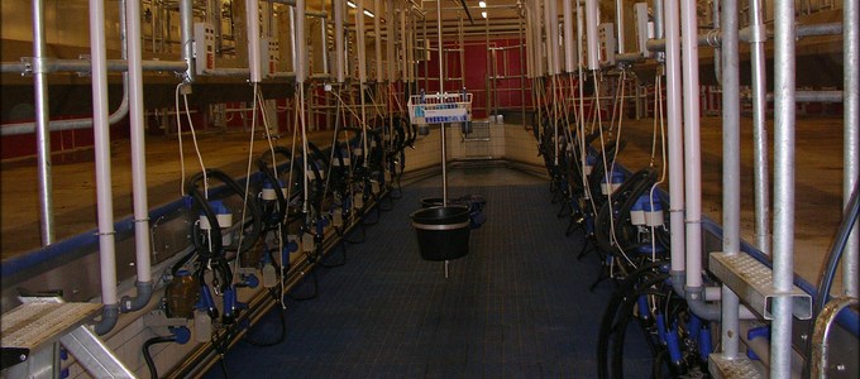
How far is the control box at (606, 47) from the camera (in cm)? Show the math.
Edge pixels: (606, 22), (607, 65)
Real size ≈ 21.0 cm
Apparent size = √((607 - 606)² + (65 - 22)²) = 43 px
Focal length ≈ 860 px
Distance = focal length × real size / apparent size = 860 × 21.0 / 43 = 420.0 cm
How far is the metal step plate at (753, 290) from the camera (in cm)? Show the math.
Edge pixels: (709, 253), (809, 319)
Real size ≈ 22.7 cm
Apparent size = √((809 - 709)² + (319 - 253)²) = 120 px
Distance = focal length × real size / apparent size = 860 × 22.7 / 120 = 162.7 cm
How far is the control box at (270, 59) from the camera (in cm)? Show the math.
Edge pixels: (267, 37), (268, 76)
Real size ≈ 19.4 cm
Apparent size = √((268 - 267)² + (76 - 37)²) = 39 px
Distance = focal length × real size / apparent size = 860 × 19.4 / 39 = 427.8 cm
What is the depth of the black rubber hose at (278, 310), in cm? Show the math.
Edge pixels: (281, 288), (246, 342)
Real size ≈ 32.7 cm
Apparent size = √((281 - 246)² + (342 - 288)²) = 64 px
Distance = focal length × real size / apparent size = 860 × 32.7 / 64 = 439.4 cm
